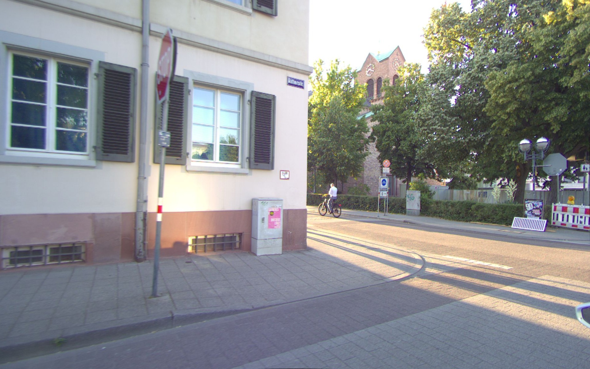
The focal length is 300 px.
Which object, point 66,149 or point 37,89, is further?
point 37,89

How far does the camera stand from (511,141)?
15629mm

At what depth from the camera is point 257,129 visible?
6.56 m

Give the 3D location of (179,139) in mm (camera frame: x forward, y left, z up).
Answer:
(5812, 2260, 875)

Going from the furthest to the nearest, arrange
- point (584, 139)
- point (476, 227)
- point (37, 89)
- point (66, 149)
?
point (584, 139) > point (476, 227) > point (37, 89) > point (66, 149)

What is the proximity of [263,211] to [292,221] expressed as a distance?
975mm

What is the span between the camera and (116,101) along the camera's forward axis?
524 cm

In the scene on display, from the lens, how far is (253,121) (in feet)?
21.4

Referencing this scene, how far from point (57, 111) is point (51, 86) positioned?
0.47 metres

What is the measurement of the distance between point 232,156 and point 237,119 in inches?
33.7

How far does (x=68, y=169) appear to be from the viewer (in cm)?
495

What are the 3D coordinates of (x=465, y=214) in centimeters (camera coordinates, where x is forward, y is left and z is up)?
(1555, -866, -135)

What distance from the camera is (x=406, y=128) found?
39.0 m

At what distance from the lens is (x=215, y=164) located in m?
6.15

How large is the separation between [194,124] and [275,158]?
1.90 metres

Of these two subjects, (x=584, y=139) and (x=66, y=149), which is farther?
(x=584, y=139)

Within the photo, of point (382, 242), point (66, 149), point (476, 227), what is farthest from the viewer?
point (476, 227)

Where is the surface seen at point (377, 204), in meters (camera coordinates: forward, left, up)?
(20.37, -5.42, -1.18)

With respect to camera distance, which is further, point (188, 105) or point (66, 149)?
point (188, 105)

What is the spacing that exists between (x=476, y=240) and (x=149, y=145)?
8.88 metres

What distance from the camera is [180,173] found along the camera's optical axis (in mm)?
5847

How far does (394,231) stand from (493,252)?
12.0 ft

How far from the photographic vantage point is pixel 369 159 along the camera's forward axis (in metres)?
63.3
